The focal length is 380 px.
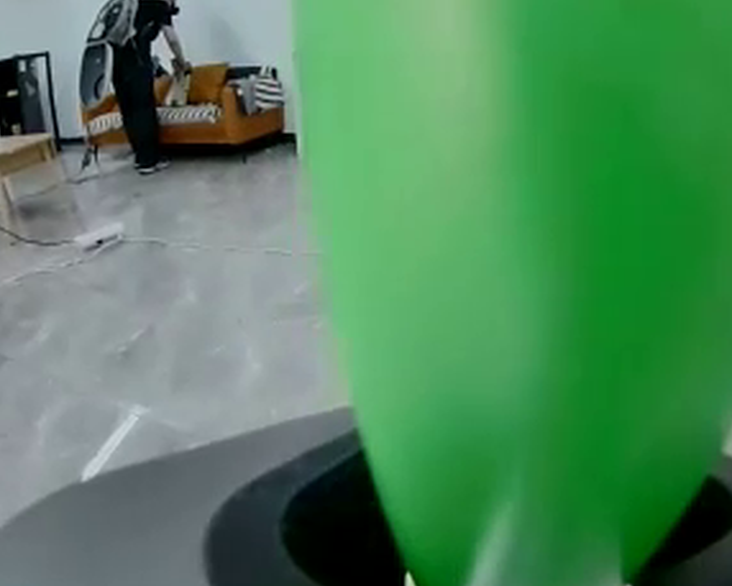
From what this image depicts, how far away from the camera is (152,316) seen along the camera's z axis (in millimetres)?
1266

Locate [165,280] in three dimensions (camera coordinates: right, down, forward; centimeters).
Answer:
(-73.0, -2.7, 143.8)

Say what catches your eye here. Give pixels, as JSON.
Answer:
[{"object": "bottle", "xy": [574, 70]}]

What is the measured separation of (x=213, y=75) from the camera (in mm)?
2800

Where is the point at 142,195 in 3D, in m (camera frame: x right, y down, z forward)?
(-1.330, -0.507, 2.227)

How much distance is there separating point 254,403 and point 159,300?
2.025ft

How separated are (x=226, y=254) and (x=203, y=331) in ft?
1.548

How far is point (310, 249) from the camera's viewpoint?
61.22 inches

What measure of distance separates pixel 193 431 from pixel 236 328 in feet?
1.164

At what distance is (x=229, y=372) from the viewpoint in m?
1.035

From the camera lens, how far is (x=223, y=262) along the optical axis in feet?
4.975

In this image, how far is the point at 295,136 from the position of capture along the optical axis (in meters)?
2.982

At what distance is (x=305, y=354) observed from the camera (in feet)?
3.502

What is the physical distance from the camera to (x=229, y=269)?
57.79 inches
